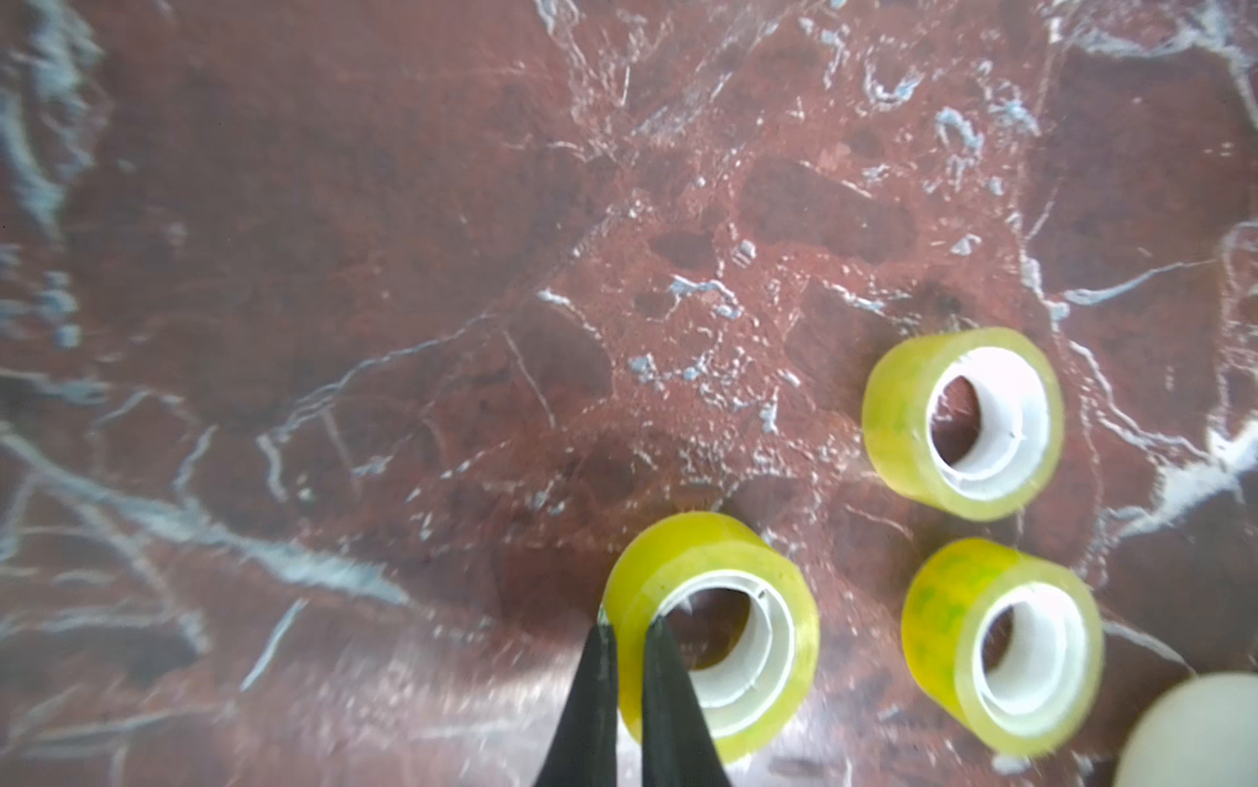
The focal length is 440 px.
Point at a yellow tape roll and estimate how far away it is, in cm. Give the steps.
Pixel: (980, 487)
Edge pixels: (952, 334), (976, 520)
Span in the image = sqrt((976 - 952)^2 + (520 - 334)^2) = 188 px
True span: about 4.4 cm
Distance from the camera = focal length * true span / span in the image = 440 * 4.4 / 188 = 10.3 cm
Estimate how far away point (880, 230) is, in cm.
12.4
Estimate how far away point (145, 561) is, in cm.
9.7
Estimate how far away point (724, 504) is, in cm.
11.7
